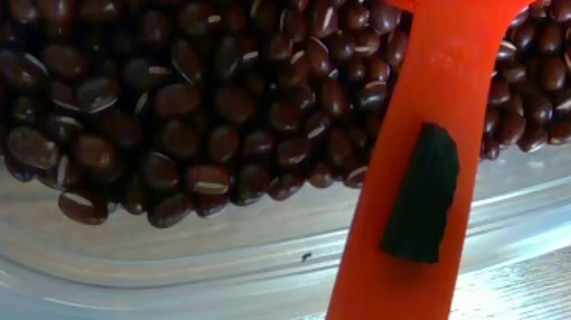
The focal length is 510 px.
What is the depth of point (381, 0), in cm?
10.2
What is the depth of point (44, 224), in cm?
7.9
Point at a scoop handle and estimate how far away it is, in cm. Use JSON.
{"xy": [391, 302], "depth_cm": 6.9}
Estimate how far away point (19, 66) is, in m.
0.08
